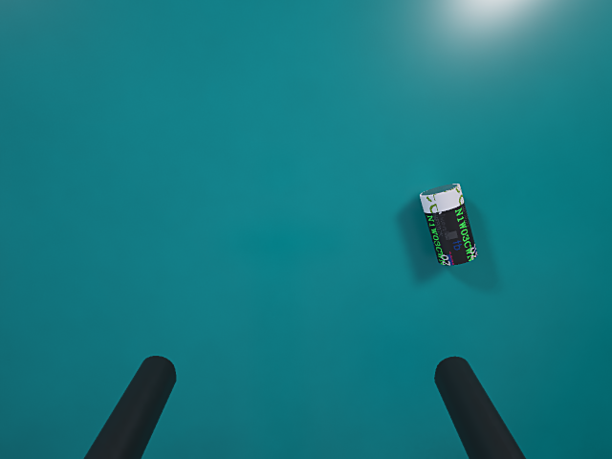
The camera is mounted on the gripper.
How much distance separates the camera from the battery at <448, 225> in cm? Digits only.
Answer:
22.7
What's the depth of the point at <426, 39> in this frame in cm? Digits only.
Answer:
23.2
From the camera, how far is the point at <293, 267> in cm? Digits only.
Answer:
25.0
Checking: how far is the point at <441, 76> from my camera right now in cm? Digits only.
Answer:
23.7
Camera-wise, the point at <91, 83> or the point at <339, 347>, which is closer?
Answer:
point at <91, 83>
